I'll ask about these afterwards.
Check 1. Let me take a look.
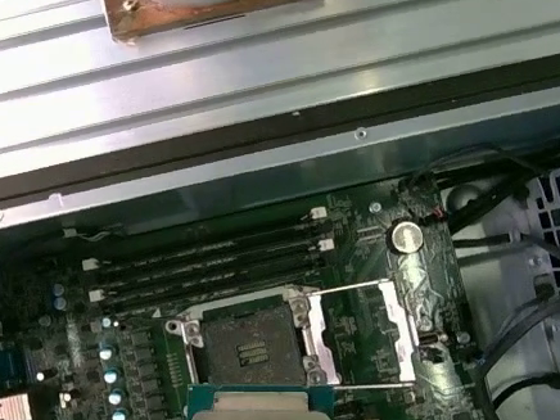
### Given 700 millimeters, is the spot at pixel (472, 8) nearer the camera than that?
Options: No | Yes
Yes

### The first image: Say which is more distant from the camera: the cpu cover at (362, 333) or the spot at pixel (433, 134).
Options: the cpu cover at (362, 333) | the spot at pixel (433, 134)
the cpu cover at (362, 333)

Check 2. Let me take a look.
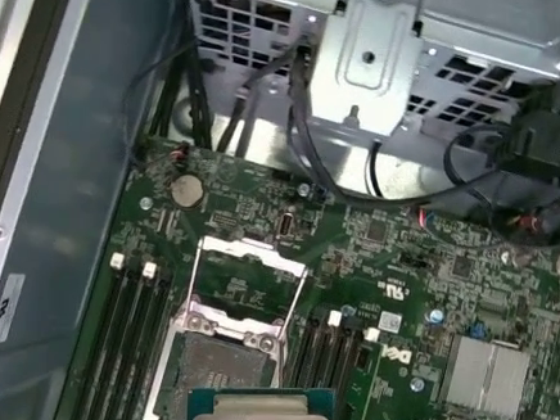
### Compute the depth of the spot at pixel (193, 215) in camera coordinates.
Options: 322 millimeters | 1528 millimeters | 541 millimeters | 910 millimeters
322 millimeters

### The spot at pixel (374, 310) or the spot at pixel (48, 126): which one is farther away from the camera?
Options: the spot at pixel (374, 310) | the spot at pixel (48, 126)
the spot at pixel (374, 310)

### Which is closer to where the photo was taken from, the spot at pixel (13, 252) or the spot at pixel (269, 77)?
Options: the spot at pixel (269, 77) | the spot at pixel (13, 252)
the spot at pixel (13, 252)

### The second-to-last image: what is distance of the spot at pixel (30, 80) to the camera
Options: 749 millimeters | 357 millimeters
357 millimeters

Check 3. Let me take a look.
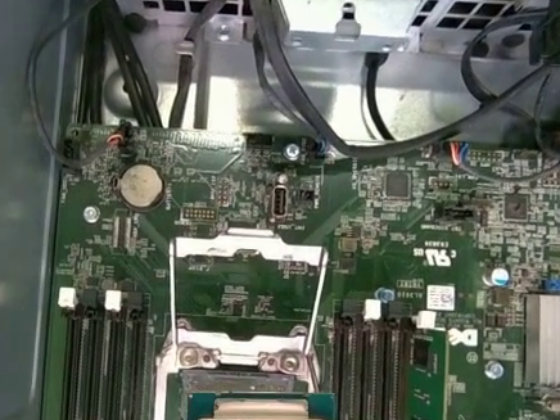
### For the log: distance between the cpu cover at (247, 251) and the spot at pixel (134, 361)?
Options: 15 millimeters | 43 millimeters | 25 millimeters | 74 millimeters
74 millimeters

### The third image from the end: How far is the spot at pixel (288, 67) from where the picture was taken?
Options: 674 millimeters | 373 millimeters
373 millimeters

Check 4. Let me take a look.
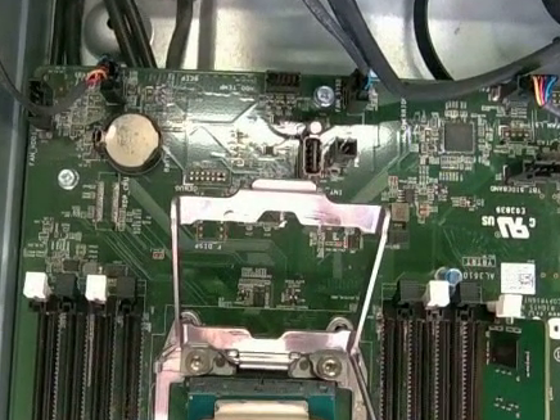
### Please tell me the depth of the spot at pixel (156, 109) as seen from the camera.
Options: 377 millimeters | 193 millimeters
193 millimeters

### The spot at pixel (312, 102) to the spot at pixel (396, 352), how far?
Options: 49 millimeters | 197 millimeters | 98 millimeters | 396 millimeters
98 millimeters

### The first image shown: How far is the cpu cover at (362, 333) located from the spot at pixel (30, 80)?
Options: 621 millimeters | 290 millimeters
290 millimeters

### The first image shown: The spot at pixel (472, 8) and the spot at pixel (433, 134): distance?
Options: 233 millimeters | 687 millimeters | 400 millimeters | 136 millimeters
233 millimeters

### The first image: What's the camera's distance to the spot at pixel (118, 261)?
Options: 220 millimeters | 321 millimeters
321 millimeters

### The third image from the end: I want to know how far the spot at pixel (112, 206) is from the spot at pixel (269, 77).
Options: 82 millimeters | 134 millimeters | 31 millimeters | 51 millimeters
134 millimeters

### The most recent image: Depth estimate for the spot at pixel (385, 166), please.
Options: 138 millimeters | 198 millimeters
198 millimeters

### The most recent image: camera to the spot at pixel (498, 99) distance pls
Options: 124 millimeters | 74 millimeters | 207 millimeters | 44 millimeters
207 millimeters

